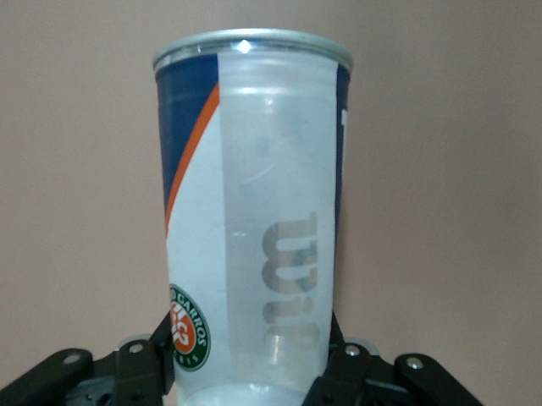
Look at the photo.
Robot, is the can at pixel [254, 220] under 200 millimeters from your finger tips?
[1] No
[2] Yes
[2]
